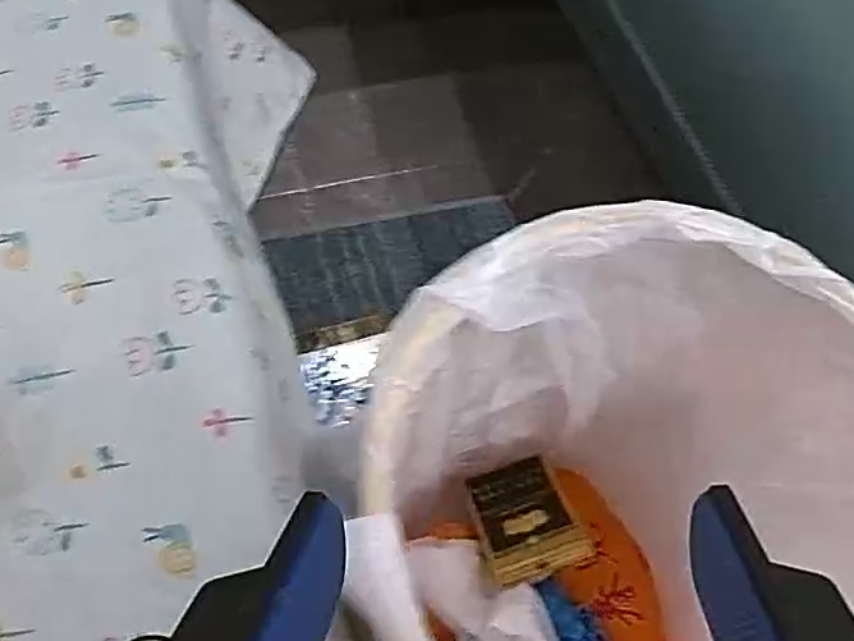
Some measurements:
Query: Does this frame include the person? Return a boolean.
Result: false
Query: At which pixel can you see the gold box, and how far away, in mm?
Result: <524, 509>, 437mm
